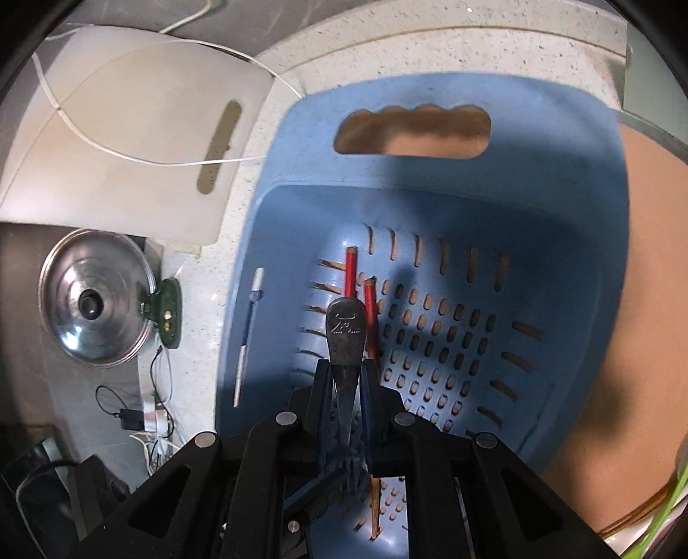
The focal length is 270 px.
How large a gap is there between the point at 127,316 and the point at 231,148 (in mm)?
394

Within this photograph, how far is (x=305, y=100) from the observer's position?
0.399 feet

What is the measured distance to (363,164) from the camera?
3.84 inches

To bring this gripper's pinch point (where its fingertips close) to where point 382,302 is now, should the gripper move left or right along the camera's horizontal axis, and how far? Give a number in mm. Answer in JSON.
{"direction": "right", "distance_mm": 22}

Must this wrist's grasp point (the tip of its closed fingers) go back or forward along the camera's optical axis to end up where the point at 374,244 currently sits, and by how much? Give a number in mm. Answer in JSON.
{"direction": "forward", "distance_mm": 31}

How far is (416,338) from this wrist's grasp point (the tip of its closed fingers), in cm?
4.5

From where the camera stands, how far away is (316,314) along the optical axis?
186 millimetres

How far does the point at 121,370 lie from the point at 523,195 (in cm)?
73.1

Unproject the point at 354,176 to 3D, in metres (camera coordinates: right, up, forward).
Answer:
(0.004, 0.049, 0.100)

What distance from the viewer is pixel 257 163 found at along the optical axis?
0.270 metres

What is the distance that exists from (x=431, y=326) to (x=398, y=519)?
6.15 inches

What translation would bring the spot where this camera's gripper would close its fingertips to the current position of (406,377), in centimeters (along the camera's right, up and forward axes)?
(3.5, -1.1, 1.9)

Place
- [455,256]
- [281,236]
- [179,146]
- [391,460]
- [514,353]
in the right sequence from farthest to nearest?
[179,146]
[281,236]
[455,256]
[514,353]
[391,460]

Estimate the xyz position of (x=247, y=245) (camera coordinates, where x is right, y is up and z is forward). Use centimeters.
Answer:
(-5.5, 2.9, 14.4)

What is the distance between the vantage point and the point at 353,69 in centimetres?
20.1

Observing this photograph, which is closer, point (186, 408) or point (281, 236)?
point (281, 236)

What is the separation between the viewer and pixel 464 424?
12.3cm

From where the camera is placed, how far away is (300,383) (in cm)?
19.8

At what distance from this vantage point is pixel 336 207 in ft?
0.448

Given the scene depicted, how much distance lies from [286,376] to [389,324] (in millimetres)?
91

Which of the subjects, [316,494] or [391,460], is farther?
[316,494]

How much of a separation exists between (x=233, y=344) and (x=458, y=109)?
173mm

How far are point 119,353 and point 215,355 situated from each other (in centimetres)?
33.8

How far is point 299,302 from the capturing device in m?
0.182

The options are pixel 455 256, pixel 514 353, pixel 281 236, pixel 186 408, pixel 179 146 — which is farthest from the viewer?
pixel 186 408

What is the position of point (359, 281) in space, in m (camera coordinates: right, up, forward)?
(0.009, 0.010, 0.168)

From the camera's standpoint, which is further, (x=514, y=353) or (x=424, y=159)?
(x=514, y=353)
